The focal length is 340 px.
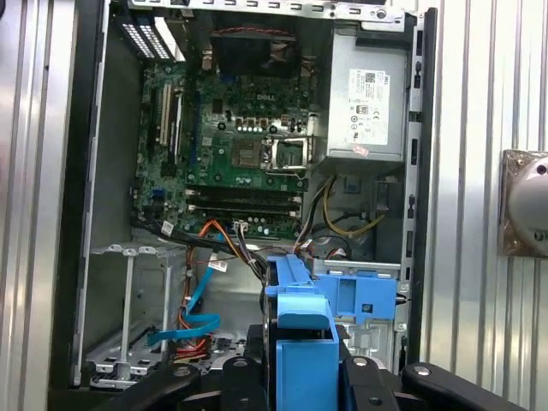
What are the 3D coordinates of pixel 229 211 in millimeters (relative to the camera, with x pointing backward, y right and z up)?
(-477, -61, -1)

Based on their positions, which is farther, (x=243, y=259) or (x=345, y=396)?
(x=243, y=259)

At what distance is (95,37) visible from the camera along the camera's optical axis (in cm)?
33.5

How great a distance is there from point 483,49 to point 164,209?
534 millimetres

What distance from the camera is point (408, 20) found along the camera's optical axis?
34.1 cm

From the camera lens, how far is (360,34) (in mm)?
342

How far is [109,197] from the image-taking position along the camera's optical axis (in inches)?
15.46

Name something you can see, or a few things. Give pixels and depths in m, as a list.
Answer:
- motherboard (241,154): 0.489 m
- grey power supply (364,103): 0.349 m

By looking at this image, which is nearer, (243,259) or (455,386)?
(455,386)

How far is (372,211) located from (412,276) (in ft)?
0.573

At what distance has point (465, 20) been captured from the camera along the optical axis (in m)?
0.514

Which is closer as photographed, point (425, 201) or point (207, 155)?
point (425, 201)

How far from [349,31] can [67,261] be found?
368 mm

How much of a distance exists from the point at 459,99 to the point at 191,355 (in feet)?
1.676

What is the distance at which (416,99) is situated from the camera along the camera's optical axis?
1.113 feet

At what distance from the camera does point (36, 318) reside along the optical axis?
1.642ft

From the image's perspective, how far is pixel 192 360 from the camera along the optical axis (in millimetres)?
342

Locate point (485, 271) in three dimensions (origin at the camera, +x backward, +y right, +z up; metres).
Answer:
(-0.505, 0.319, -0.092)
